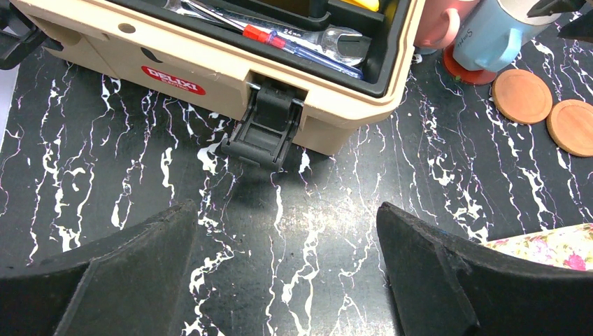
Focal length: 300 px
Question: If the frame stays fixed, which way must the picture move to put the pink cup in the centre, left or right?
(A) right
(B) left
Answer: B

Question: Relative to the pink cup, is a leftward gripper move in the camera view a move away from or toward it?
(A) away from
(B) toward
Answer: A

